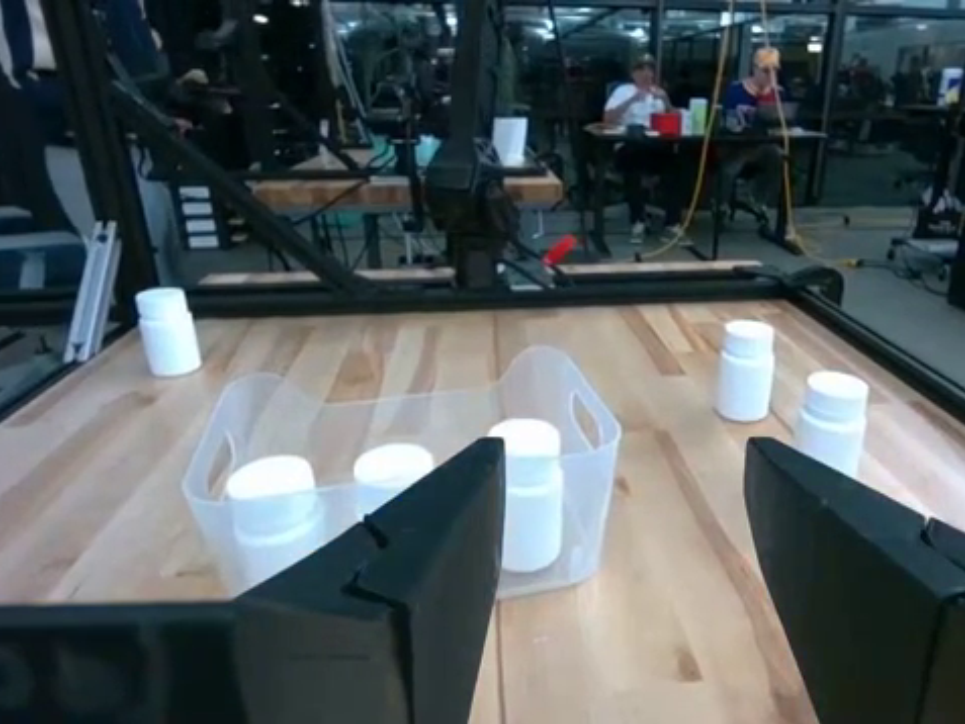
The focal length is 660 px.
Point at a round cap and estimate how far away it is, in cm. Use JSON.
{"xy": [834, 391], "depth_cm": 39.5}
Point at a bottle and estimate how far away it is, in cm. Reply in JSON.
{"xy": [745, 387], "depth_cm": 49.9}
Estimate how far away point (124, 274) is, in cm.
67.9
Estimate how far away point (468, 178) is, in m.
0.680
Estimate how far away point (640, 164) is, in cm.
448.1
